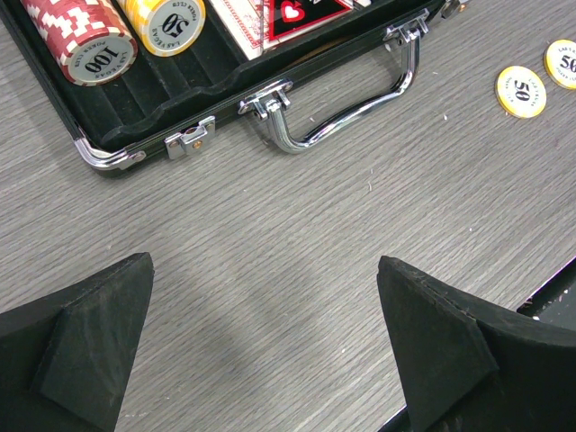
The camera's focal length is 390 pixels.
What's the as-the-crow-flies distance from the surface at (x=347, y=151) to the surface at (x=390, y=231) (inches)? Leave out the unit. 2.2
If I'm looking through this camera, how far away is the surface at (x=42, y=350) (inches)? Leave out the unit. 3.0
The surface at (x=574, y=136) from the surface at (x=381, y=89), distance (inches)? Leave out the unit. 6.0
